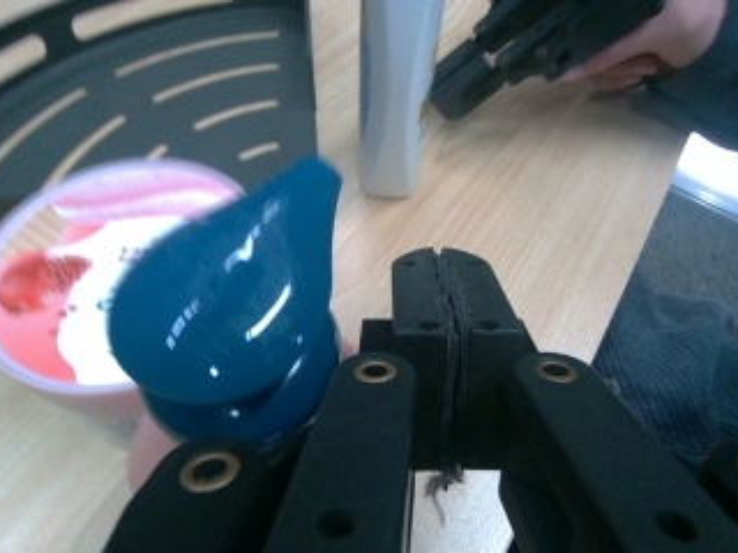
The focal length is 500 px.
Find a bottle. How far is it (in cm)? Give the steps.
Pixel: (395, 132)
Opposite edges: (360, 99), (425, 99)
Size in pixels = 425 - 360 = 65 px
Physical size: about 3.0 cm
Depth = focal length * physical size / size in pixels = 500 * 3.0 / 65 = 23.1 cm
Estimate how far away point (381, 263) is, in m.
0.262
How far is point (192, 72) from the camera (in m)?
0.339
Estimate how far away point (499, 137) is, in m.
0.325
